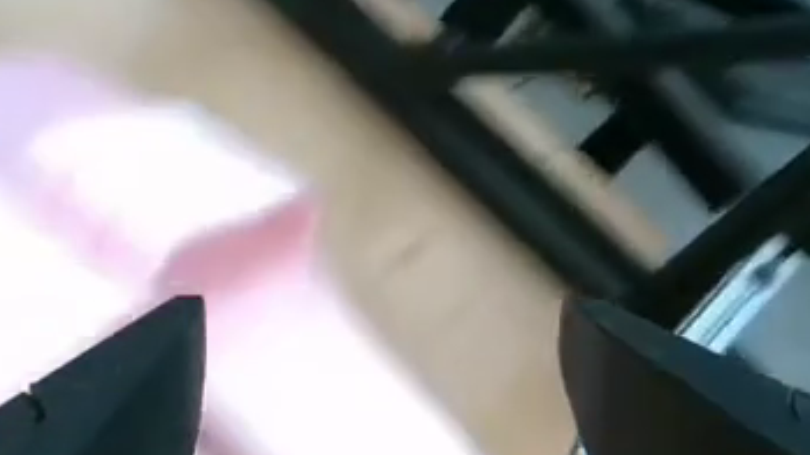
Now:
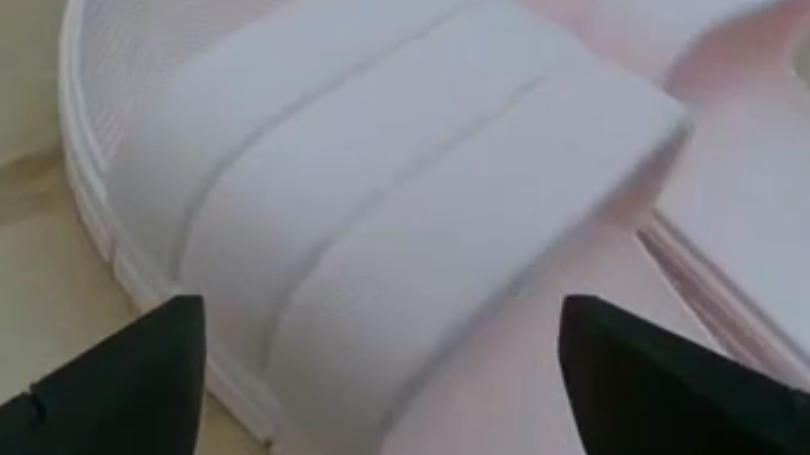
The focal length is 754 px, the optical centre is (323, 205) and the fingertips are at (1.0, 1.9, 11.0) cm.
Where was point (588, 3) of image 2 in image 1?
[102, 229]
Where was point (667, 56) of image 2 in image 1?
[152, 266]
